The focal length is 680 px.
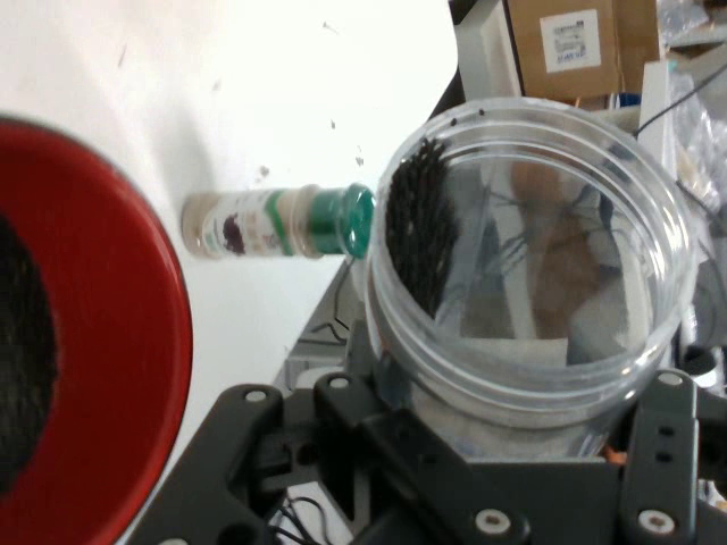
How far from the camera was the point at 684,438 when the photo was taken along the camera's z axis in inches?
4.67

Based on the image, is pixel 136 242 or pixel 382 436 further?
pixel 136 242

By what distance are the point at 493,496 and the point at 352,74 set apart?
0.480 meters

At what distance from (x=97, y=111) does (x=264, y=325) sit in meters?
0.170

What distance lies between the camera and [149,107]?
0.345 m

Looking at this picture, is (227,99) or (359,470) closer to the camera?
(359,470)

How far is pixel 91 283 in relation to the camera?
0.917 ft

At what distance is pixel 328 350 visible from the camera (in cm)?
87.7

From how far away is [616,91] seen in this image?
49.46 inches

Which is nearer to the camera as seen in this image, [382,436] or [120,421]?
[382,436]

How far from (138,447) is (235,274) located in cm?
15.2

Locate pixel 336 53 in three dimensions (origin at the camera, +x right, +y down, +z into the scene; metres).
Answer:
(-0.020, -0.163, 0.515)

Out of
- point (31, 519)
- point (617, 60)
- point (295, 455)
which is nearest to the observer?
point (295, 455)

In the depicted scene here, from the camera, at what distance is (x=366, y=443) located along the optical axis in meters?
0.118

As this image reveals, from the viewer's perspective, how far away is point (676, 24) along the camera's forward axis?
50.44 inches

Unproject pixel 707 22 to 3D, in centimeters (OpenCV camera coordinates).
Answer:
(65.6, -47.9, 132.6)

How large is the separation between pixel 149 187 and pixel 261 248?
0.063m

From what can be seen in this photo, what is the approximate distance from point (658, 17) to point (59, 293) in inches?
45.20

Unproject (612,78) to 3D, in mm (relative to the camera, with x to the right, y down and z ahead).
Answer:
(446, -347, 1245)

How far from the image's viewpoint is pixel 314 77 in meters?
0.487

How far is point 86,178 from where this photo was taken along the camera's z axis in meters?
0.248

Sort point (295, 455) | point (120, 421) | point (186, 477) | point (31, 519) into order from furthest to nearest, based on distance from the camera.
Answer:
1. point (120, 421)
2. point (31, 519)
3. point (295, 455)
4. point (186, 477)

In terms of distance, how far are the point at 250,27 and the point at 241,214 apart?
5.32 inches
